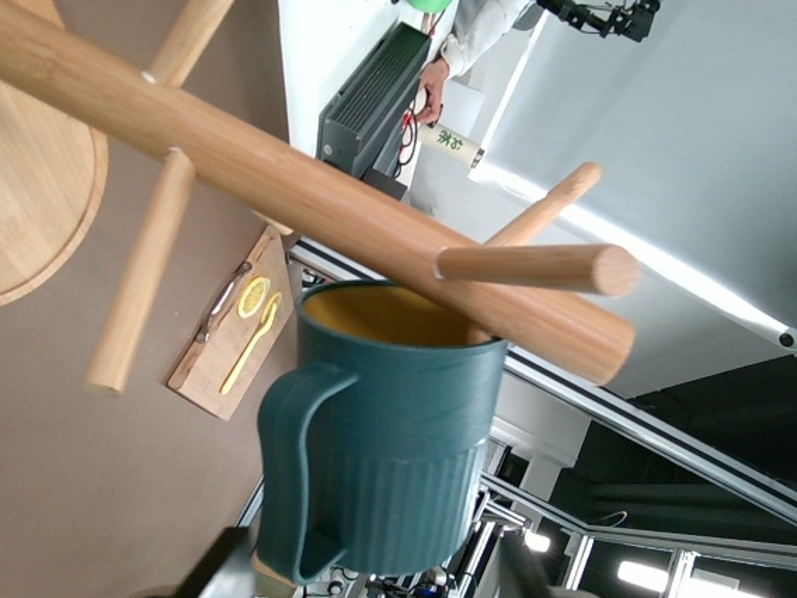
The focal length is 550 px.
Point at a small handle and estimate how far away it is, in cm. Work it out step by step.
Position in the image: (299, 553)
Endpoints: (296, 583), (309, 364)
Apparent span = sqrt((309 - 296)**2 + (583 - 364)**2) = 219 px
Actual span ~ 6.9 cm
Depth = focal length * actual span / apparent span = 550 * 6.9 / 219 = 17.3 cm
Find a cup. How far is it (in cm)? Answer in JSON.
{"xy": [373, 431], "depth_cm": 17.2}
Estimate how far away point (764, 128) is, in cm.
220.3
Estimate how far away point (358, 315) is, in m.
0.207
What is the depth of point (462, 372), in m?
0.169
